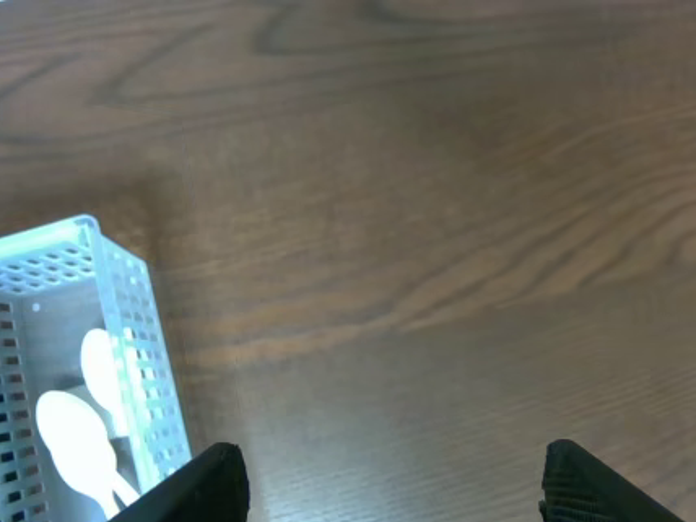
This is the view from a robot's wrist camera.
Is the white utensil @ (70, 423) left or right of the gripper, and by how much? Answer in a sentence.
The left-right offset of the white utensil @ (70, 423) with respect to the end effector is 0.226m to the left.
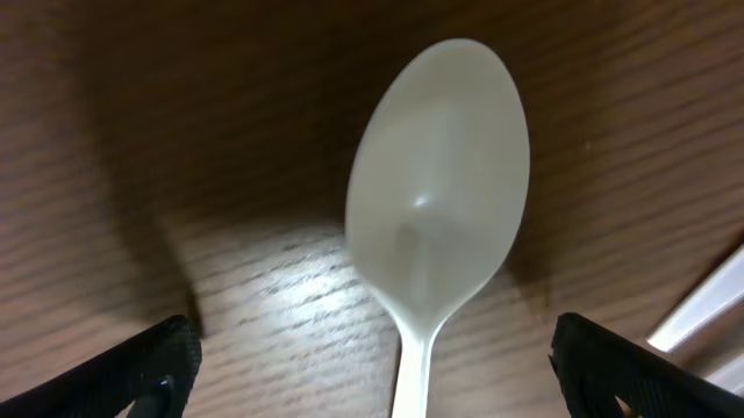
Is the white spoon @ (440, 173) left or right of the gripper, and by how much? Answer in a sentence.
The left-right offset of the white spoon @ (440, 173) with respect to the end effector is 0.016m to the right.
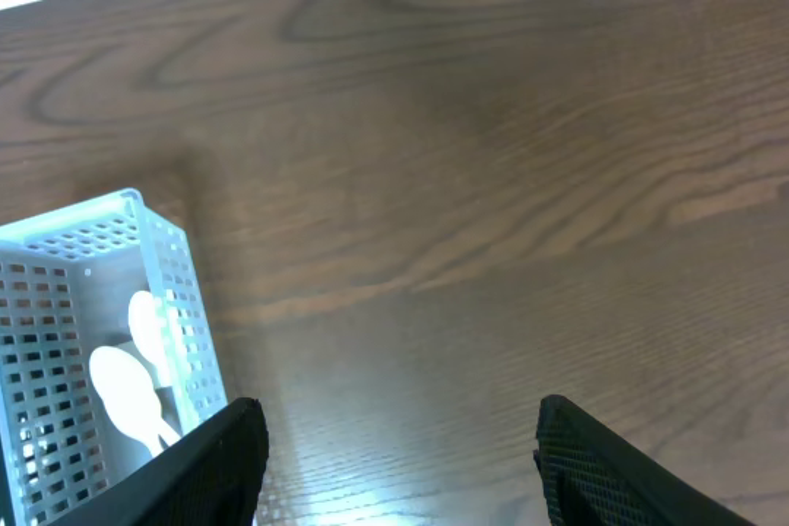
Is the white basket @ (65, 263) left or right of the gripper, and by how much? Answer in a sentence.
The left-right offset of the white basket @ (65, 263) with respect to the end effector is 0.278m to the left.
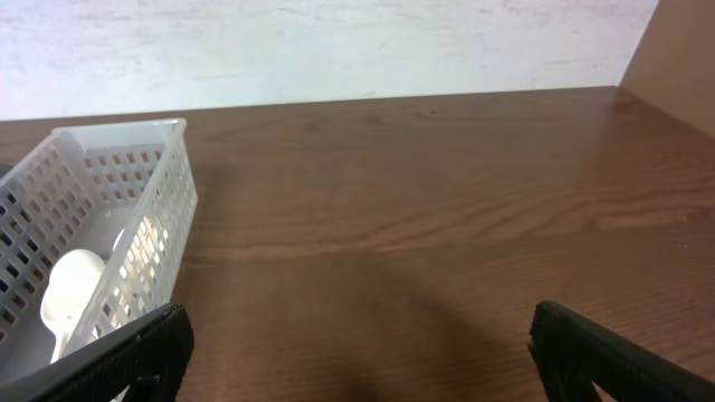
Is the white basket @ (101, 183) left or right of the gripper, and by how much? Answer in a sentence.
The left-right offset of the white basket @ (101, 183) with respect to the end effector is 0.260m to the left.
